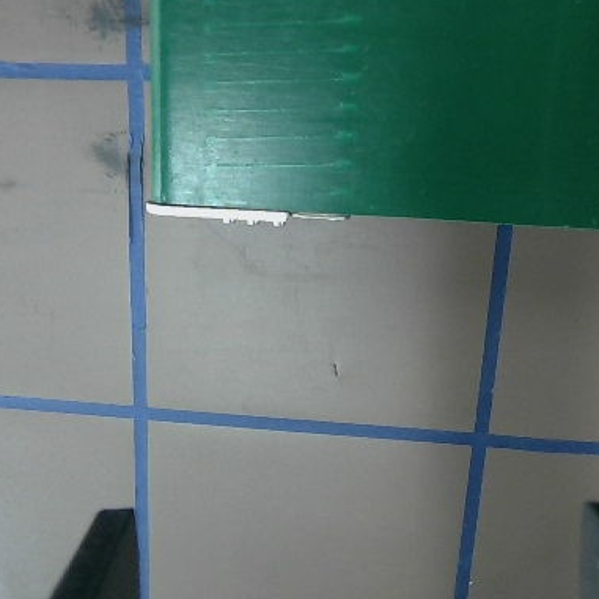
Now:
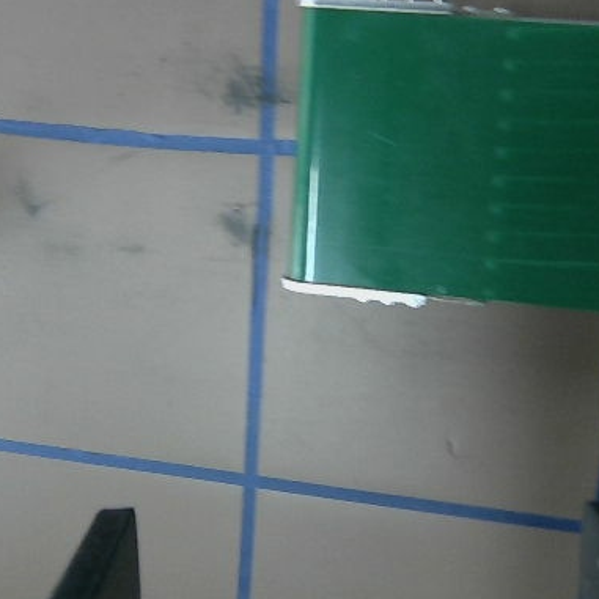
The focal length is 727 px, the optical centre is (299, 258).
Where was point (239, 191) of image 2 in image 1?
[110, 119]
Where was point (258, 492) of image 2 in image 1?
[149, 424]
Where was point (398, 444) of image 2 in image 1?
[284, 368]
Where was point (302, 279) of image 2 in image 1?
[163, 201]
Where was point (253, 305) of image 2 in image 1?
[132, 236]
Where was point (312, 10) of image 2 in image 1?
out of view
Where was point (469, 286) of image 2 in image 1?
[329, 201]
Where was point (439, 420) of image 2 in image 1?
[323, 343]
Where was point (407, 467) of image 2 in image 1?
[295, 391]
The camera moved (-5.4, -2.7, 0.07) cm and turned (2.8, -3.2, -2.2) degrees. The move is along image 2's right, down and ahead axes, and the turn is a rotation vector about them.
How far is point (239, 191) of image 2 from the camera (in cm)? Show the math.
Same point in image 1: (110, 119)
Lens distortion: small
Without the rotation = (110, 119) rotated by (-2.8, 3.2, 2.2) degrees = (159, 151)
Disparity in x = 159 - 239 = -80 px
Pixels from centre = 159 - 299 = -140 px
Depth = (focal length × move right - pixels from centre × move ahead) / disparity = (727 × (-5.4) - (-140) × 0.07) / (-80) = (-3925.8 - (-9.8)) / (-80) = -3916 / (-80) = 49.0 cm
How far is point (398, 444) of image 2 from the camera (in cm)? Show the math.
Same point in image 1: (284, 368)
Lens distortion: small
Without the rotation = (284, 368) rotated by (-2.8, 3.2, 2.2) degrees = (320, 405)
Disparity in x = 320 - 398 = -78 px
Pixels from centre = 320 - 299 = 21 px
Depth = (focal length × move right - pixels from centre × move ahead) / disparity = (727 × (-5.4) - 21 × 0.07) / (-78) = (-3925.8 - 1.47) / (-78) = -3927.27 / (-78) = 50.3 cm
